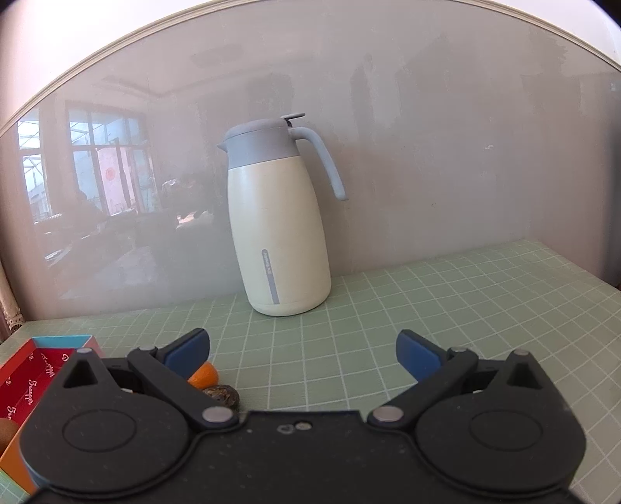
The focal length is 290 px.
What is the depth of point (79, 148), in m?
0.43
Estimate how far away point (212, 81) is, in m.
0.41
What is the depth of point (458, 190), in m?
0.47
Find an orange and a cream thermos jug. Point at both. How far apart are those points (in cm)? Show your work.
Orange: pixel (205, 377), depth ~ 26.2 cm
Cream thermos jug: pixel (279, 240), depth ~ 36.6 cm
Gap across the image ~ 15.8 cm
Depth gap = 36.6 - 26.2 = 10.4 cm
Straight-line distance = sqrt(gap across the image**2 + depth gap**2) = sqrt(15.8**2 + 10.4**2) = 18.9 cm
